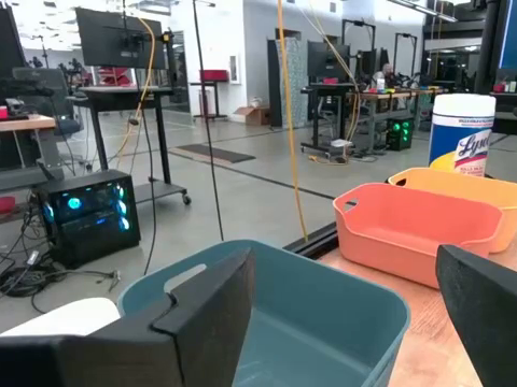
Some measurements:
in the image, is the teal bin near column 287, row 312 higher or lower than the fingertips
Lower.
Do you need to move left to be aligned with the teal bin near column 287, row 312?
Yes.
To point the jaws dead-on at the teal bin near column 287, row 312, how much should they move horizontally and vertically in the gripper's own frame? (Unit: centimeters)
3.5 centimeters left, 17.1 centimeters down.
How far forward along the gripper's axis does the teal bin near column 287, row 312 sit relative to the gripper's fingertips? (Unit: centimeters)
19.0 centimeters.
